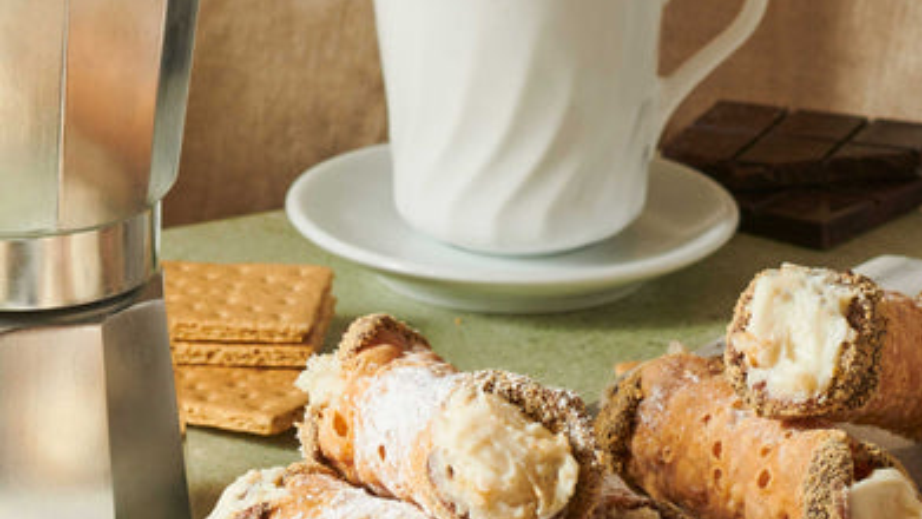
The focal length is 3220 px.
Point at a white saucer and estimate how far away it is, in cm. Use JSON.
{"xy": [498, 279], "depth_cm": 97.0}
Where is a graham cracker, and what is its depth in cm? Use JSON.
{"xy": [244, 300], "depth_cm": 96.4}
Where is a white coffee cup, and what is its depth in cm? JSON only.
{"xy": [534, 64], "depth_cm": 95.4}
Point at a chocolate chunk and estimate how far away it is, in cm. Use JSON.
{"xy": [802, 147], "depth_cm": 108.4}
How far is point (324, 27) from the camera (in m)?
1.162
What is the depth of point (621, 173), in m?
0.989
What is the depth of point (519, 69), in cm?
95.5
